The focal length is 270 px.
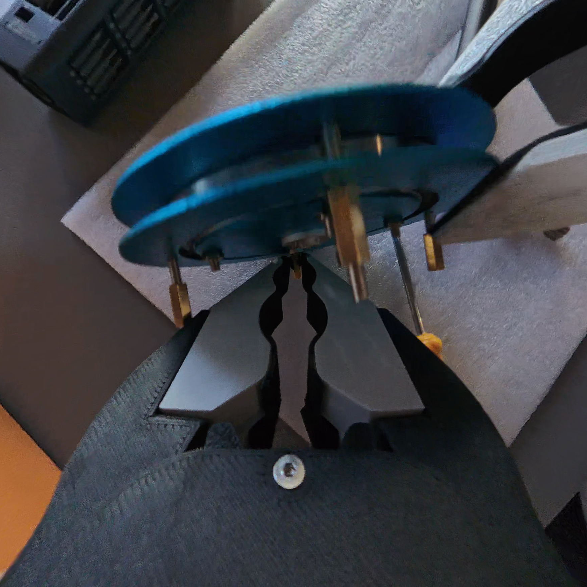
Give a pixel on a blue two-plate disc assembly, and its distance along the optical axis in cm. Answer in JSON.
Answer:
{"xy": [289, 141], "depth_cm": 4.7}

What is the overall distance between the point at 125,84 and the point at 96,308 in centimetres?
14.7

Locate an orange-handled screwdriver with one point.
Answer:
(425, 340)

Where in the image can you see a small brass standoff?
(295,269)

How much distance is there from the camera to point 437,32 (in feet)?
0.558

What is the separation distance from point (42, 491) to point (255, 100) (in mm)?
243

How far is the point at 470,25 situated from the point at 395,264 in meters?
0.157

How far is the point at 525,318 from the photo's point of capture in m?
0.155

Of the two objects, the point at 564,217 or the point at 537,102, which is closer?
the point at 564,217

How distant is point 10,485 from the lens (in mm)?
131

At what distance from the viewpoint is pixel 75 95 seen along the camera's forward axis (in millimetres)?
154

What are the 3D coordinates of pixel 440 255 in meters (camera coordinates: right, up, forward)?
(0.052, 0.014, 0.095)

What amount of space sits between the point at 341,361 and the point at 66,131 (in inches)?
8.79

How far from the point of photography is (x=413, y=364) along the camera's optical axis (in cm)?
7.5

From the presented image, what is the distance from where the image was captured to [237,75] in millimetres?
171

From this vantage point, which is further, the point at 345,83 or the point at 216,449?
the point at 345,83

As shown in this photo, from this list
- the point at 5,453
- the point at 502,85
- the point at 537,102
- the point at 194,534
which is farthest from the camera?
the point at 537,102

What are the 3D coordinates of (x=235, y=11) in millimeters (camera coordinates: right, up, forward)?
(-39, 194, 178)

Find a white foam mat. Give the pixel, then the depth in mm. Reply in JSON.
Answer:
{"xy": [499, 309], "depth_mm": 156}

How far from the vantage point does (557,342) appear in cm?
15.4

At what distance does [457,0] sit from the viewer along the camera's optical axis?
0.563 ft
